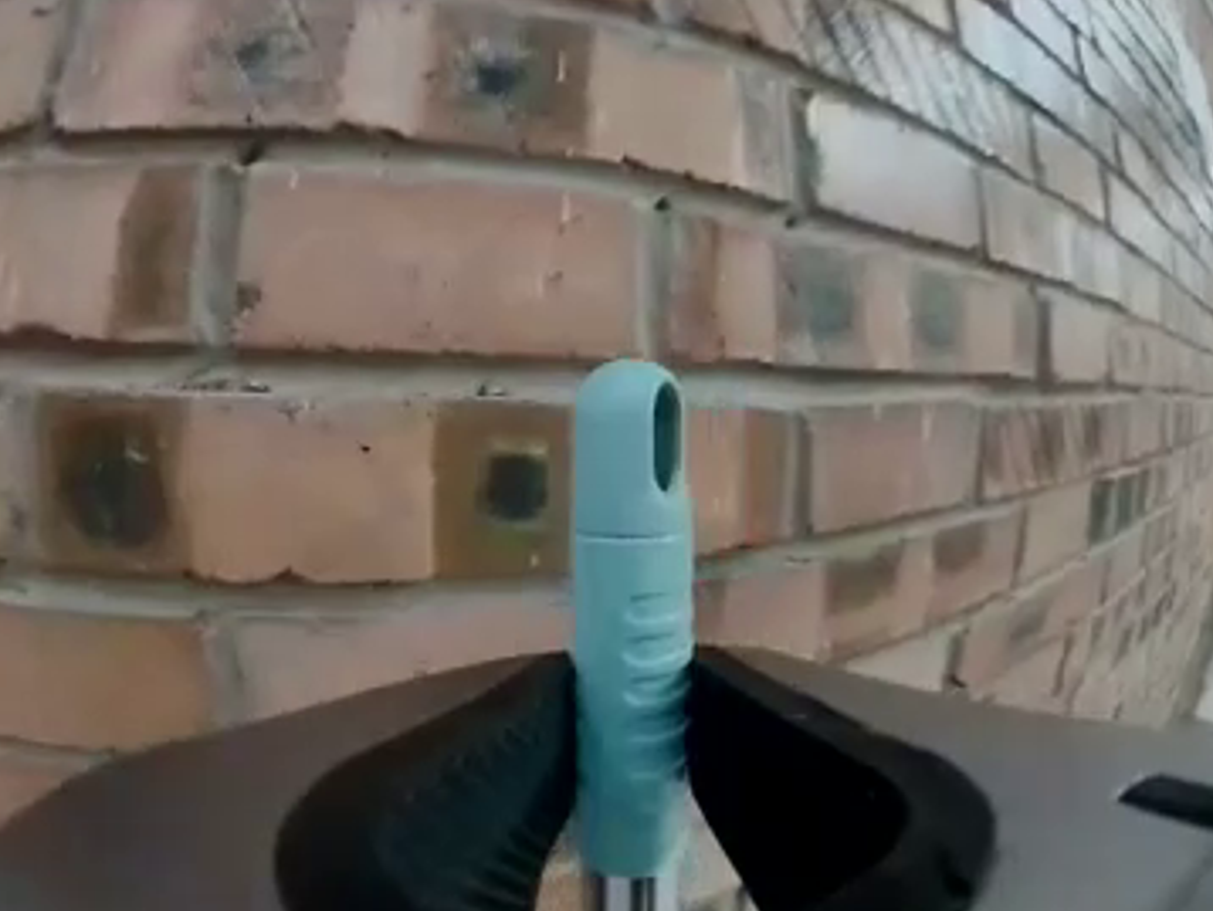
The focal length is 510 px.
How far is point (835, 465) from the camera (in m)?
0.19
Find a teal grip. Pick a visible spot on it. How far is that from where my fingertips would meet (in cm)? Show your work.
Where the fingertips would meet: at (667, 625), depth: about 11.0 cm
Teal grip: at (625, 489), depth: about 9.2 cm
Forward = object depth - fingertip depth = 9.2 - 11.0 = -1.8 cm
Right of the fingertips: about -0.9 cm
Down from the fingertips: about -3.5 cm
Straight-line distance = sqrt(forward^2 + right^2 + down^2) = sqrt((-1.8)^2 + (-0.9)^2 + (-3.5)^2) = 4.0 cm
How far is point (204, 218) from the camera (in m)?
0.11
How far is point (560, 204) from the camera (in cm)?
14.3
